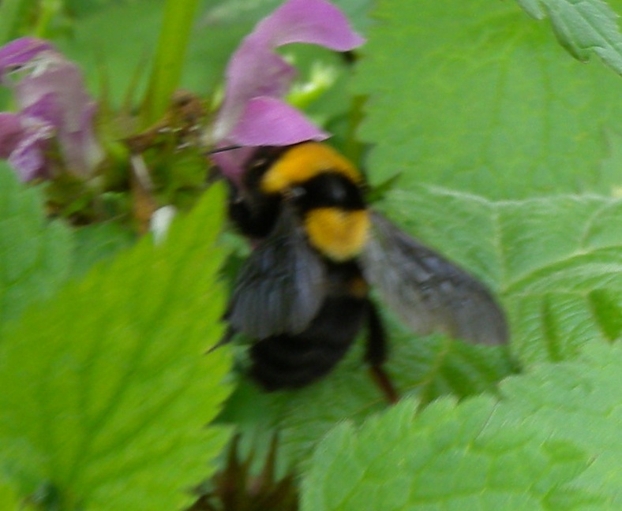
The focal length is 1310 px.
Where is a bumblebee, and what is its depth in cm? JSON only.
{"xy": [336, 272], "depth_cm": 13.5}
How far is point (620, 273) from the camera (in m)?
0.142
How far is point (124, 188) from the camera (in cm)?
13.4
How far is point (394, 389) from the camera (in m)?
0.141
